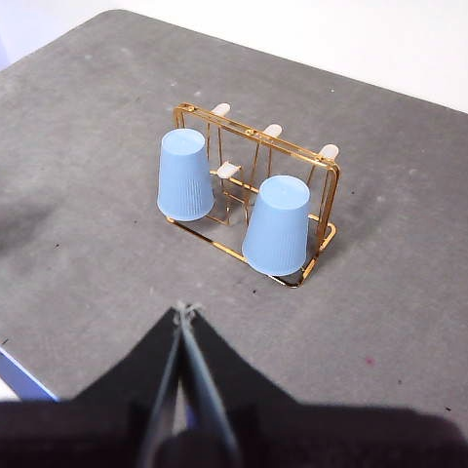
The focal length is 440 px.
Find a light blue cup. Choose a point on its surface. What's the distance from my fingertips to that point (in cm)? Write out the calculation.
Where the fingertips would meet: pixel (189, 338), depth ≈ 12.3 cm
Light blue cup: pixel (185, 190), depth ≈ 54.9 cm
Ahead = object depth - fingertip depth = 54.9 - 12.3 = 42.6 cm
Right of the fingertips ≈ -0.2 cm
Down from the fingertips ≈ -8.2 cm
Straight-line distance = sqrt(ahead^2 + right^2 + down^2) = sqrt(42.6^2 + (-0.2)^2 + (-8.2)^2) = 43.4 cm
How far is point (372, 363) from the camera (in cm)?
50.9
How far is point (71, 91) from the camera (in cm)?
89.2
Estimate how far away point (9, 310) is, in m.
0.585
